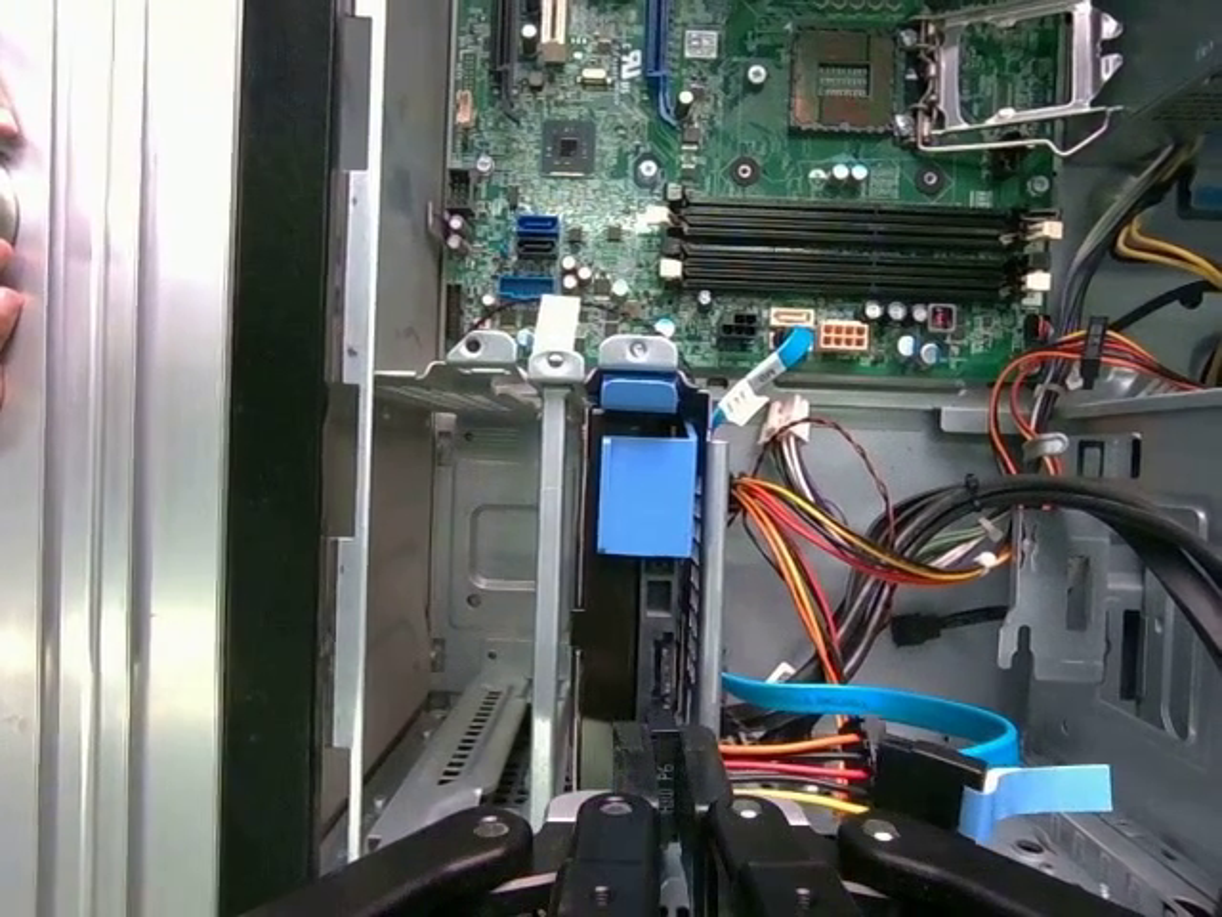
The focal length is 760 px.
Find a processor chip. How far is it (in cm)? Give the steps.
Position in the image: (842, 90)
Opposite edges: (793, 79), (894, 82)
Size in the image = √((894 − 793)² + (82 − 79)²) = 101 px
Real size ≈ 4.0 cm
Distance from the camera = focal length × real size ÷ size in the image = 760 × 4.0 ÷ 101 = 30.1 cm
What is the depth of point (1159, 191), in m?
0.28
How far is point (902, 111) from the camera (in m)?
0.30
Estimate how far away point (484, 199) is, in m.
0.30
